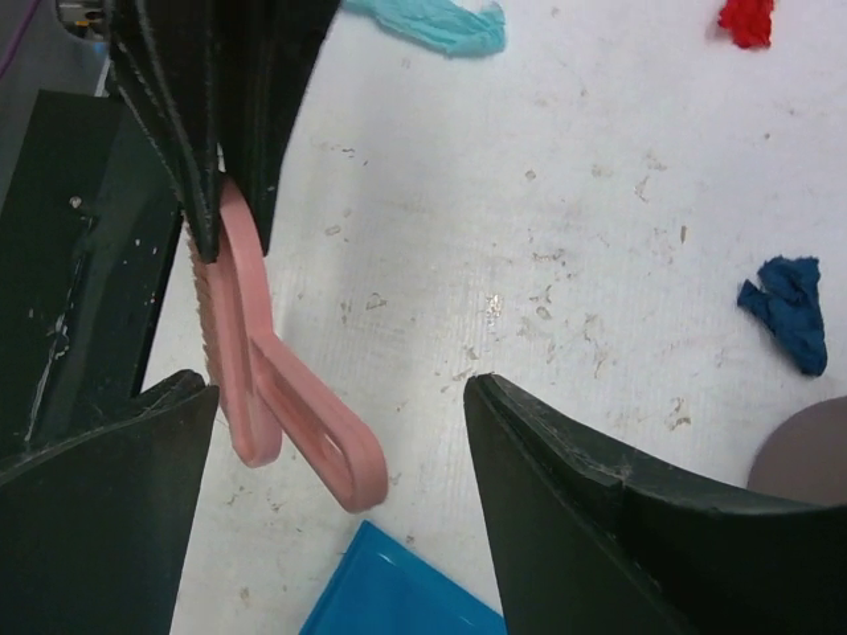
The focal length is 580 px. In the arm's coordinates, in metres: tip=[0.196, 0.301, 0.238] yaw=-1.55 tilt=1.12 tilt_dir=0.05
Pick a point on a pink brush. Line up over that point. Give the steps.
Pink brush: pixel (275, 397)
Spot straight below the gripper: (336, 386)
Error right in the picture ≈ -0.021 m
Error up in the picture ≈ 0.000 m
Picture right, in the arm's axes = (cos(yaw), sin(yaw)) = (cos(-1.55), sin(-1.55)) = (0.021, -1.000)
Picture up, in the arm's axes = (-sin(yaw), cos(yaw)) = (1.000, 0.021)
Move = error right × picture right + error up × picture up = -0.021 × (0.021, -1.000) + 0.000 × (1.000, 0.021) = (0.000, 0.021) m
New position = tip + move = (0.196, 0.301) + (0.000, 0.021) = (0.196, 0.322) m
Length of the move = √(0.000² + 0.021²) = 0.021 m
Lined up before the move (within 0.02 m)? 0.021 ≥ 0.02, so no
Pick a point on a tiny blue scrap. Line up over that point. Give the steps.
Tiny blue scrap: pixel (782, 304)
Spot straight below the gripper: (336, 386)
Error right in the picture ≈ 0.268 m
Error up in the picture ≈ 0.076 m
Picture right, in the arm's axes = (cos(yaw), sin(yaw)) = (cos(-1.55), sin(-1.55)) = (0.021, -1.000)
Picture up, in the arm's axes = (-sin(yaw), cos(yaw)) = (1.000, 0.021)
Move = error right × picture right + error up × picture up = 0.268 × (0.021, -1.000) + 0.076 × (1.000, 0.021) = (0.082, -0.266) m
New position = tip + move = (0.196, 0.301) + (0.082, -0.266) = (0.278, 0.035) m
Length of the move = √(0.082² + (-0.266)²) = 0.278 m
Lined up before the move (within 0.02 m)? 0.278 ≥ 0.02, so no
